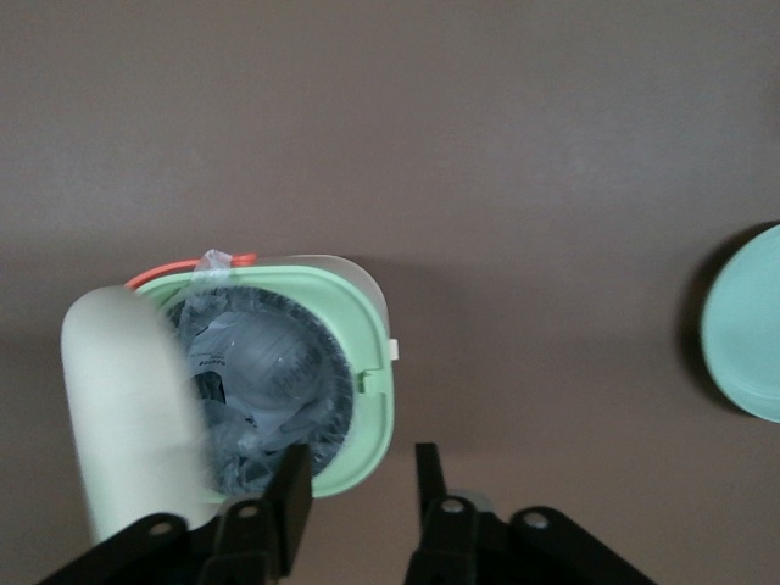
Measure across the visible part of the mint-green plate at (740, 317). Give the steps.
True size ≈ 15.4 cm
Edges: (740, 249), (740, 406)
Size in pixels = 406 − 249 = 157 px
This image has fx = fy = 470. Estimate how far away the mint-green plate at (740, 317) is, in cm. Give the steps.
Distance from the camera = focal length × true size ÷ size in pixels = 470 × 15.4 ÷ 157 = 46.1 cm
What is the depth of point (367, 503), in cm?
49.8
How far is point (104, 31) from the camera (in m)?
0.429
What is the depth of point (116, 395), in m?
0.219
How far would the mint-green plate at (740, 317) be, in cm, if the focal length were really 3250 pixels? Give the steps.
Distance from the camera = focal length × true size ÷ size in pixels = 3250 × 15.4 ÷ 157 = 318.8 cm
